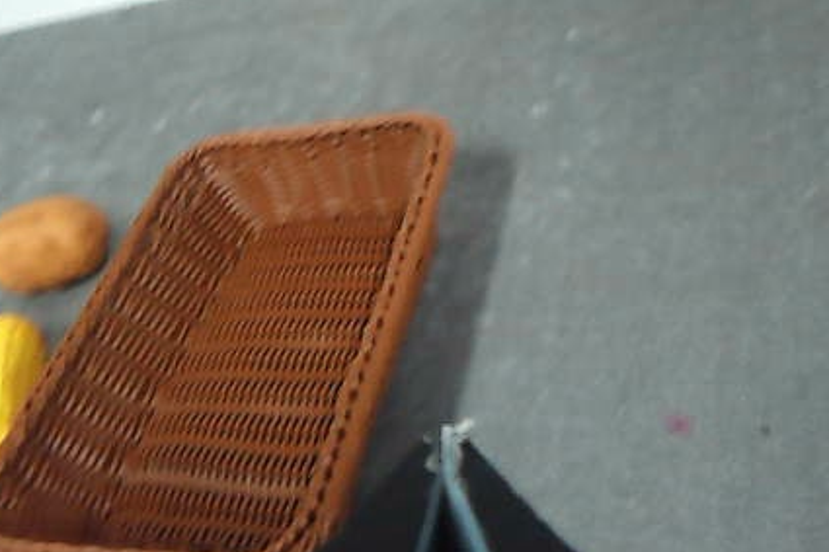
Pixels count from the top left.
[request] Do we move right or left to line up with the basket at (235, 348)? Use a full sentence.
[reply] In this image, the basket at (235, 348) sits on the gripper's left.
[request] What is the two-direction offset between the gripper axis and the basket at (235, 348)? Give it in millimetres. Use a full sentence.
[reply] To line the gripper up with the basket at (235, 348) in its own frame, it should move 126 millimetres to the left and 143 millimetres down.
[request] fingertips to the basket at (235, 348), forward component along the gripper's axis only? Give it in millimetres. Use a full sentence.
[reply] The fingertips would draw even with the basket at (235, 348) after a forward move of 345 millimetres.
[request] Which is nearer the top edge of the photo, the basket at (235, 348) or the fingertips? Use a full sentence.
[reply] The basket at (235, 348) is nearer the top of the photo than the fingertips.
